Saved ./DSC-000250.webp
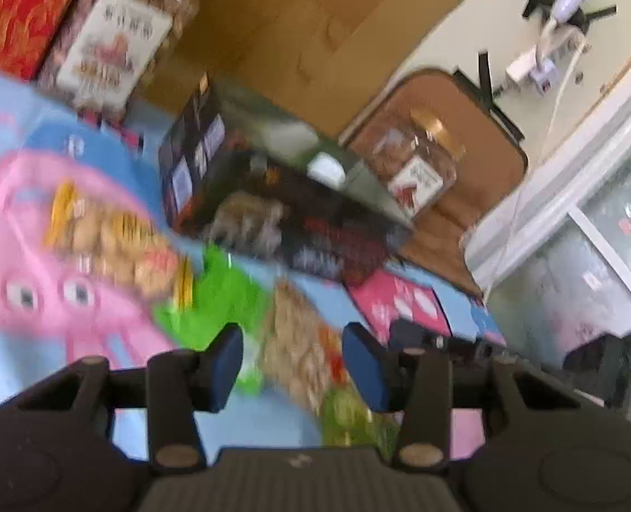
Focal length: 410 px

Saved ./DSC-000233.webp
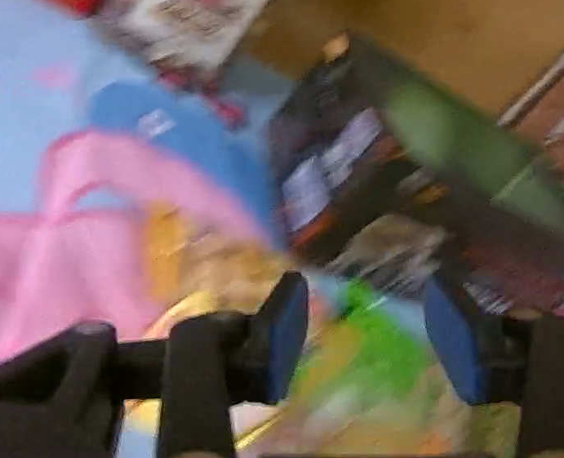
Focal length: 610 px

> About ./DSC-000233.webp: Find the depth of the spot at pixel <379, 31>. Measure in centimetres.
That's 49.5 centimetres.
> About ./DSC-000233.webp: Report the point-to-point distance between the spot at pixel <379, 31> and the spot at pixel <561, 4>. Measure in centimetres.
That's roughly 17.0 centimetres.
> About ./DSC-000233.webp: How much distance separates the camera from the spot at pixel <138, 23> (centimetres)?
Somewhere near 32.5 centimetres.
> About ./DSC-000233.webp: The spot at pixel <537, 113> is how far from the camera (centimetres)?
Around 54.4 centimetres.
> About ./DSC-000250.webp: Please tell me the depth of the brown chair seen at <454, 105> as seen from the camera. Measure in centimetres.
Estimated at 55.0 centimetres.
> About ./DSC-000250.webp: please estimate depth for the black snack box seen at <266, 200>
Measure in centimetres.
About 27.2 centimetres.
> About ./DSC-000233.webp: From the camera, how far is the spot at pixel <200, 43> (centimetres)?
Depth: 33.9 centimetres.
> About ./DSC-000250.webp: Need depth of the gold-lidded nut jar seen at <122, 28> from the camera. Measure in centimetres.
Depth: 24.9 centimetres.
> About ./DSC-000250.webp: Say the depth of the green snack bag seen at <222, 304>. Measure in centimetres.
It's 22.7 centimetres away.
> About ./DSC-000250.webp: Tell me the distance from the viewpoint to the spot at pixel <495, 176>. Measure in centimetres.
About 68.8 centimetres.
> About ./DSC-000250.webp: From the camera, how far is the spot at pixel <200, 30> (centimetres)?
Depth: 39.4 centimetres.
